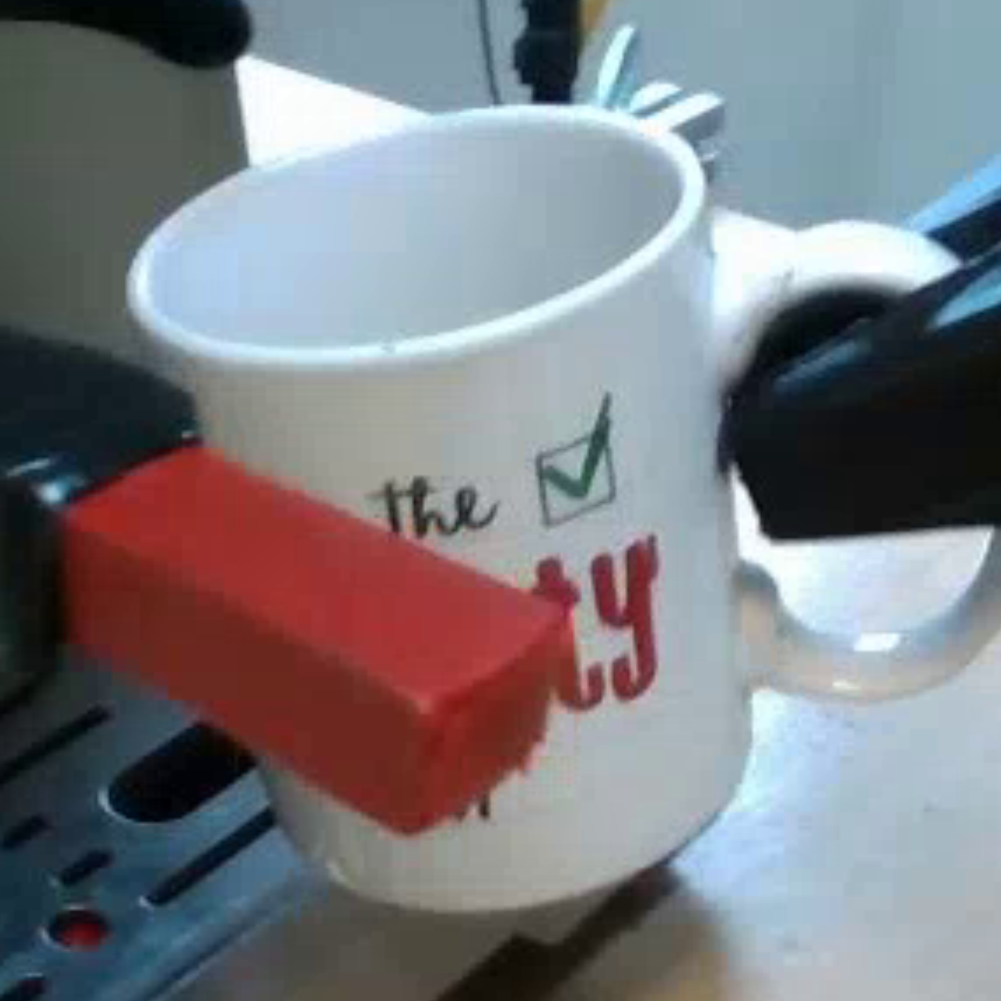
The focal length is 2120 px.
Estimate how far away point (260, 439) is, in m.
0.278
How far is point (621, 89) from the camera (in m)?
0.739
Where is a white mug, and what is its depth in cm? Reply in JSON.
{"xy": [540, 414], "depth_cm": 27.1}
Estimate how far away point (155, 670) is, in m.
0.197
